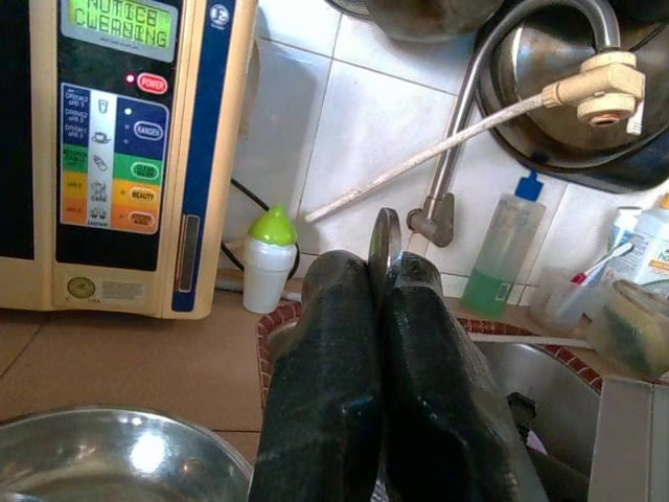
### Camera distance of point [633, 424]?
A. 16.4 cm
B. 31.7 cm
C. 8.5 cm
C.

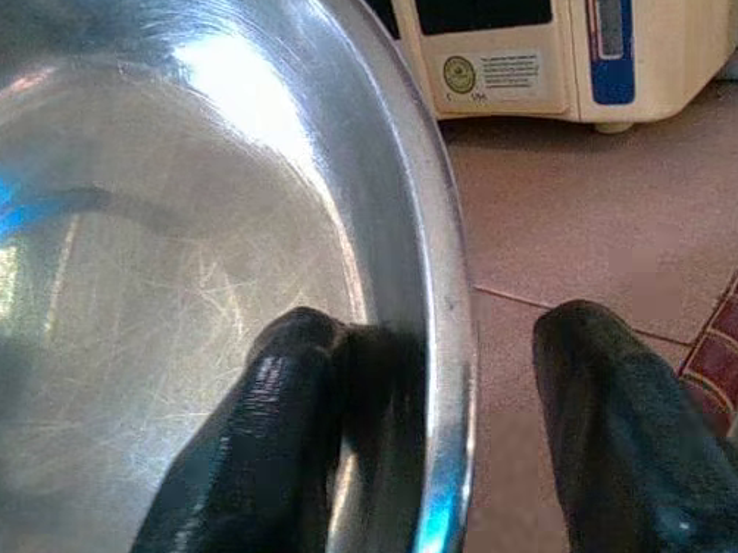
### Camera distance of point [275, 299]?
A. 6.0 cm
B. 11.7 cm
B.

